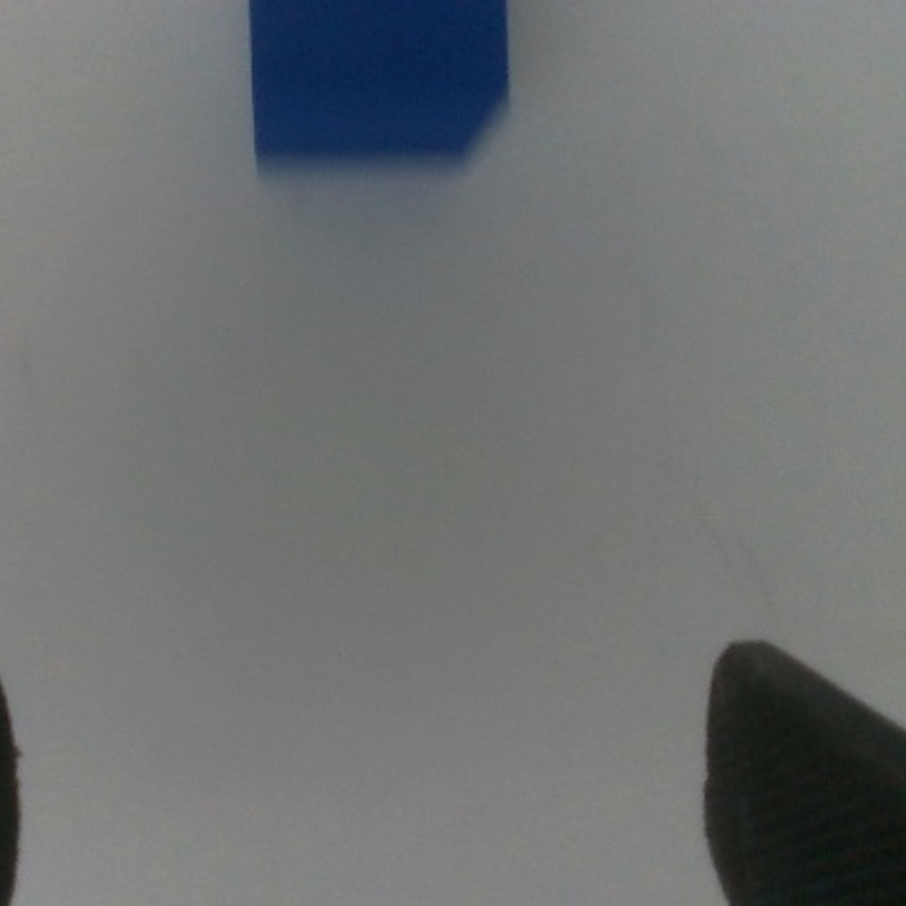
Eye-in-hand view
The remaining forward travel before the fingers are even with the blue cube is 12.1 centimeters.
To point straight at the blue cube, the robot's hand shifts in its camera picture up.
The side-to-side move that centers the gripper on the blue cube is 0.4 centimeters right.
